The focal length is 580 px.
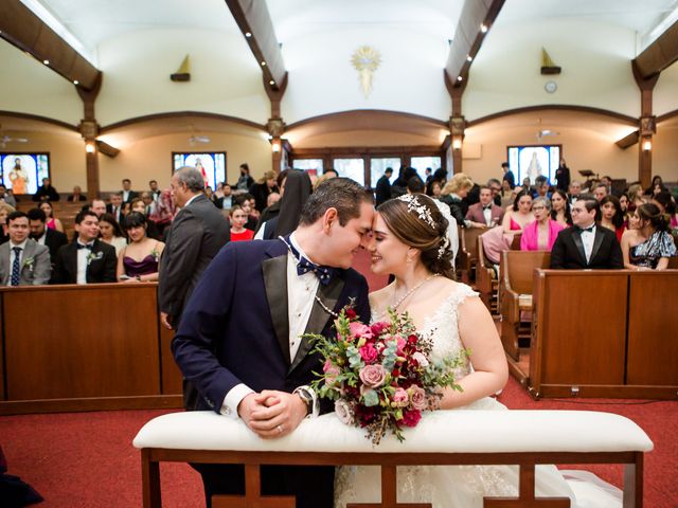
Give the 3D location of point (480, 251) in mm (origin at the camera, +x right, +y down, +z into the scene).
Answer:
(1774, -33, 7270)

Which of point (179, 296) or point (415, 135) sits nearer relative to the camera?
point (179, 296)

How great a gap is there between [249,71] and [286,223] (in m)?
13.6

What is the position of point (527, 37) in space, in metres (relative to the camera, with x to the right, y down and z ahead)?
(5.05, -5.82, 15.56)

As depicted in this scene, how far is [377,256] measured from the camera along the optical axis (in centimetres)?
210

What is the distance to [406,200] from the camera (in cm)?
213

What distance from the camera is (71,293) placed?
4.32 metres

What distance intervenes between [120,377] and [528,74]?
14.4 m

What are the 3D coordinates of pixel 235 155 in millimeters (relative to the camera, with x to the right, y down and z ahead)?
(-3214, -3082, 18031)

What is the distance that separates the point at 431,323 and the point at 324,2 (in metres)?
13.8

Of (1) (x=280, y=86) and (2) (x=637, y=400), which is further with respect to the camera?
(1) (x=280, y=86)

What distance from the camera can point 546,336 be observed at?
172 inches

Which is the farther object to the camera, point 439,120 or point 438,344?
point 439,120

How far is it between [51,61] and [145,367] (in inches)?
452

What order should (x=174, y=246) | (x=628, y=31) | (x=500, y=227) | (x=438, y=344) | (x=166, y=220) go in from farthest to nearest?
(x=628, y=31)
(x=166, y=220)
(x=500, y=227)
(x=174, y=246)
(x=438, y=344)

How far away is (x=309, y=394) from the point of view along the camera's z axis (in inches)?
59.4

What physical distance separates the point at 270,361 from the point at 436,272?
0.87 meters

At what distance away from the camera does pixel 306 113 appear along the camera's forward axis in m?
15.8

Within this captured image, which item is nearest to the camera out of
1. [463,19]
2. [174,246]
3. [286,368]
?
[286,368]

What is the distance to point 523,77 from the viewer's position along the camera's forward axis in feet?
51.3

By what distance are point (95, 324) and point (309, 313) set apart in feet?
10.4

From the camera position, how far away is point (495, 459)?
133cm

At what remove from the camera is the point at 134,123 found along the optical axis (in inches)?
631
